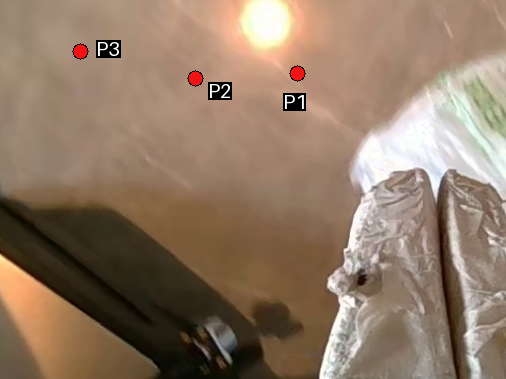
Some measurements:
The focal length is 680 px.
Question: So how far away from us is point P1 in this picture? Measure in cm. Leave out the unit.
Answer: 63

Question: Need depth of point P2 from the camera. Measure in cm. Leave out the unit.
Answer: 64

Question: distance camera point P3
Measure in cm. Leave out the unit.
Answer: 65

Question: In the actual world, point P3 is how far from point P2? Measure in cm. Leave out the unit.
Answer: 10

